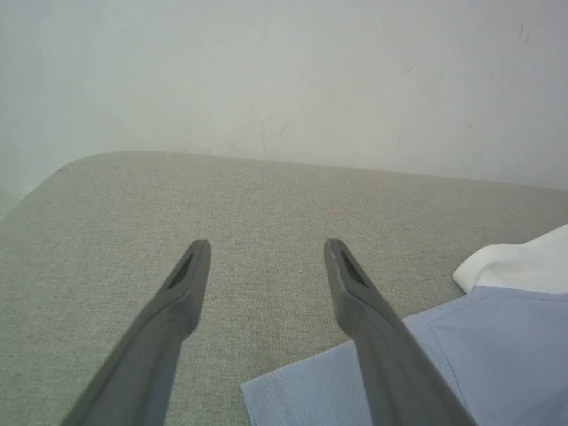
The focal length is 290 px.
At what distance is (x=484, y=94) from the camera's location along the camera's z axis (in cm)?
51.7

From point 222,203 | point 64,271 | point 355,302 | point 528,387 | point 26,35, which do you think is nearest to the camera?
point 355,302

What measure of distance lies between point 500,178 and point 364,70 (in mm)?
404

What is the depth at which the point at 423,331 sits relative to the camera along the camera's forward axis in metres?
0.213

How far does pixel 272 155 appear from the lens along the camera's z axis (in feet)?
1.941

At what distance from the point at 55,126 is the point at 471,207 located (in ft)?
2.350

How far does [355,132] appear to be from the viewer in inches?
22.11

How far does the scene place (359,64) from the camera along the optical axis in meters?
0.482

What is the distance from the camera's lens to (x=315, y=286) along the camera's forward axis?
23.8 centimetres

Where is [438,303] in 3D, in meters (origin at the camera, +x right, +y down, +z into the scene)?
(0.124, 0.073, 0.236)

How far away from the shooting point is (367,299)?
0.078 metres

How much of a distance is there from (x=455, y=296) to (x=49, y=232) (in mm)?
377

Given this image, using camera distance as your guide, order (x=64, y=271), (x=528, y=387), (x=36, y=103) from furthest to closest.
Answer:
(x=36, y=103) > (x=64, y=271) > (x=528, y=387)

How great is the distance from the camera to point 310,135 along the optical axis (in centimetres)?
56.5

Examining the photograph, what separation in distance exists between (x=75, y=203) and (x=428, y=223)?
0.389 m

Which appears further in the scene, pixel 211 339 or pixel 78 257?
pixel 78 257

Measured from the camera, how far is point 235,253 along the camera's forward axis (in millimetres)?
260

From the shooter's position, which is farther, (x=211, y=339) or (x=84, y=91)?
(x=84, y=91)

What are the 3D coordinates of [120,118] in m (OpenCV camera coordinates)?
(-0.308, -0.178, 0.533)

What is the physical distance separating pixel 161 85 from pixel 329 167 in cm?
32.6

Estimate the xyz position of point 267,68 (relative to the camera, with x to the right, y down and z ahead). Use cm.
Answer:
(-2.9, -24.3, 48.4)

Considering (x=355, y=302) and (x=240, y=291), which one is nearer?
(x=355, y=302)

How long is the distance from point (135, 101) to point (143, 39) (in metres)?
0.110
